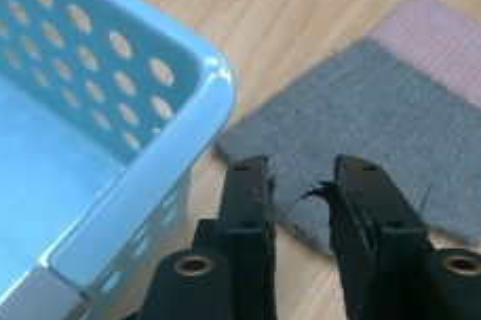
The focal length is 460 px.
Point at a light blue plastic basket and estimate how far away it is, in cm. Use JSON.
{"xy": [28, 102], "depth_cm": 19.3}
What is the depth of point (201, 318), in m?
0.06
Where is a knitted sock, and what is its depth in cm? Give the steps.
Location: (410, 104)
Opposite edges: (338, 53), (477, 244)
Size in the image = sqrt((477 - 338)^2 + (244 - 53)^2) = 236 px
Real size: about 10.9 cm
Depth = focal length * real size / size in the image = 460 * 10.9 / 236 = 21.2 cm
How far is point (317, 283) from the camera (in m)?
0.18
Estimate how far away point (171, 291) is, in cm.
7.0
